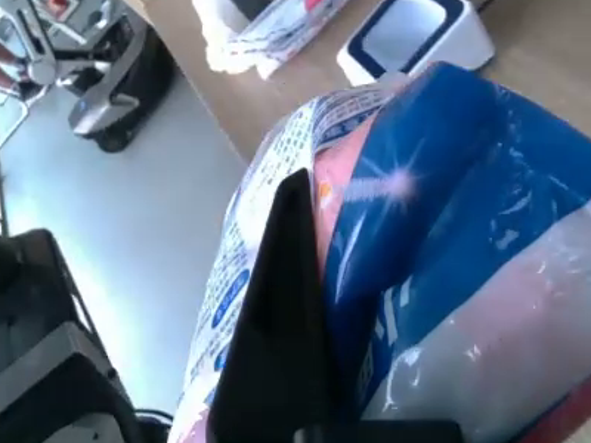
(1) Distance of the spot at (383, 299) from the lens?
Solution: 3.0 inches.
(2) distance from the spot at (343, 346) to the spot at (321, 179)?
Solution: 1.3 inches.
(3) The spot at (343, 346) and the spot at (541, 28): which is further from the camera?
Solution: The spot at (541, 28).
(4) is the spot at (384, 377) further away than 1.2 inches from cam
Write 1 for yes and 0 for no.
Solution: 1
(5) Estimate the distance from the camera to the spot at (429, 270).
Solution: 2.8 inches.
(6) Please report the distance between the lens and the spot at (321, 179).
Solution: 3.8 inches.
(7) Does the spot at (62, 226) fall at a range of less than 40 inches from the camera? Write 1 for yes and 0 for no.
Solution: 0
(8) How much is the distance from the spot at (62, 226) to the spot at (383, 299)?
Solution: 96.3 inches.
